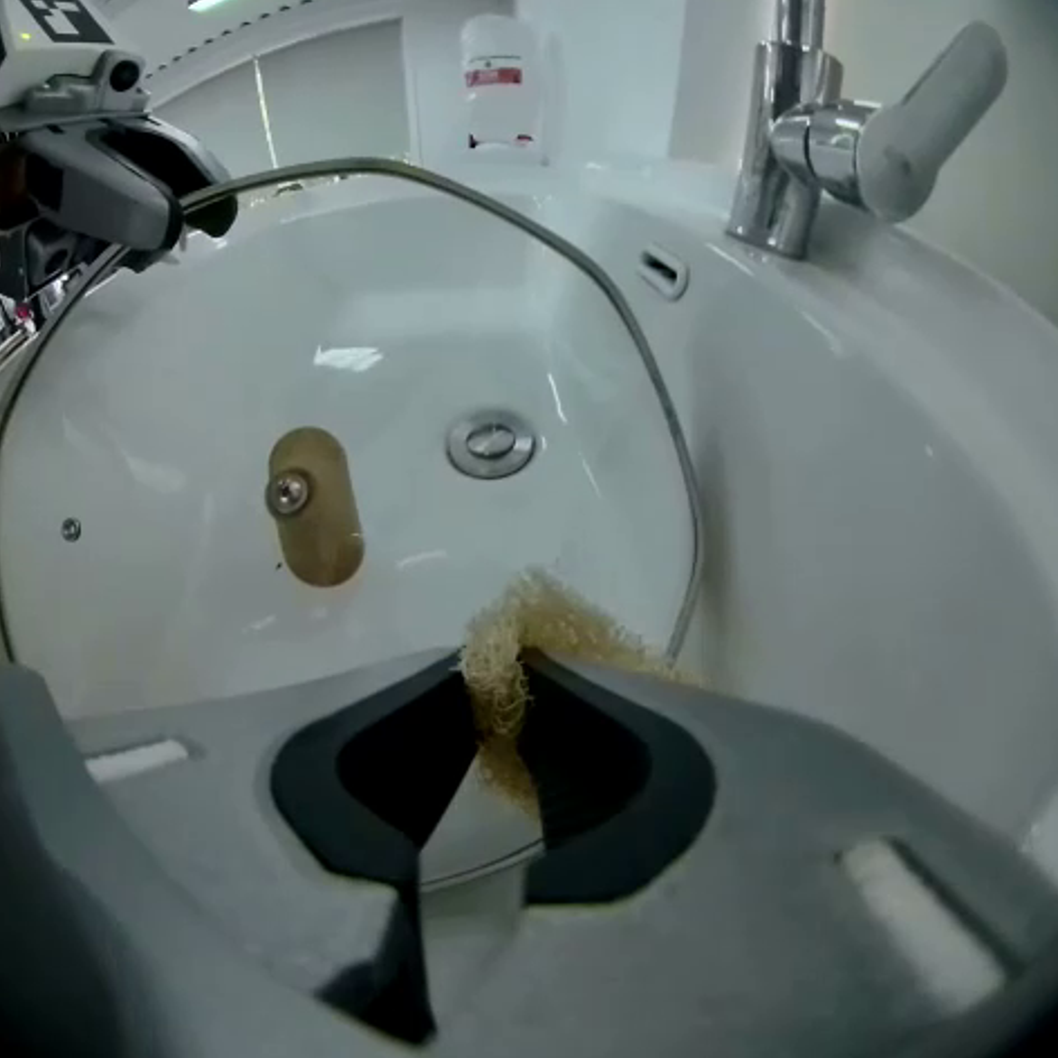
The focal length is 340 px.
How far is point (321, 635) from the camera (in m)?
0.15
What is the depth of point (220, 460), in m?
0.23
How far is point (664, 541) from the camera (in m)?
0.15
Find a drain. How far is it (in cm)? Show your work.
Location: (489, 444)
Edges: (447, 444), (534, 444)
Size in the image = 534 - 447 = 87 px
Physical size ≈ 6.2 cm
Distance from the camera = focal length × physical size / size in the image = 340 × 6.2 / 87 = 24.2 cm
